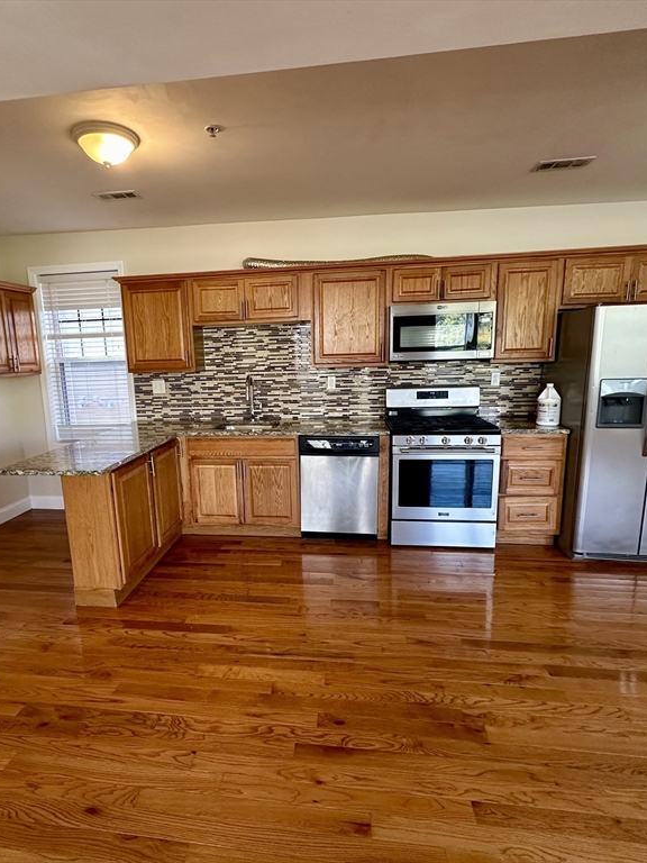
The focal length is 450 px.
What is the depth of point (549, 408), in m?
3.395
